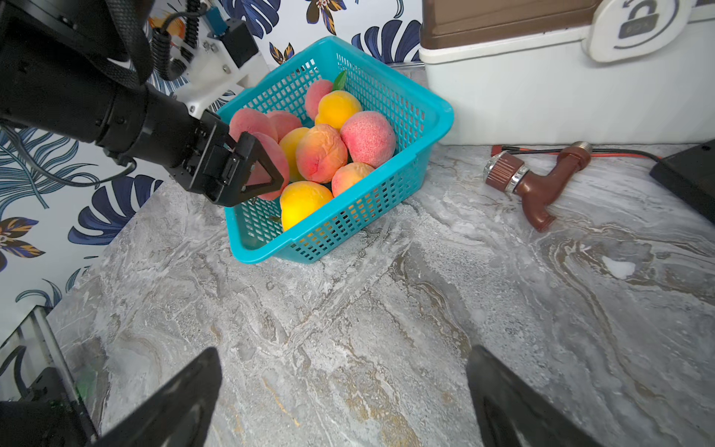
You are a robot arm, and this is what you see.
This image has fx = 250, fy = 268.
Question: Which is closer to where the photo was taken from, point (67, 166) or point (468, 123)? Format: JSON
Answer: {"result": "point (468, 123)"}

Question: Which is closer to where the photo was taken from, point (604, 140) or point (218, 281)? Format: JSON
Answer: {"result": "point (604, 140)"}

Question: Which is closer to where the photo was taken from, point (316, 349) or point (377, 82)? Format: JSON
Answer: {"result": "point (316, 349)"}

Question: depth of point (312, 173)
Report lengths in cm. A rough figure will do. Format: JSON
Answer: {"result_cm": 32}

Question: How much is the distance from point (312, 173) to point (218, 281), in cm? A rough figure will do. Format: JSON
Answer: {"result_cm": 22}

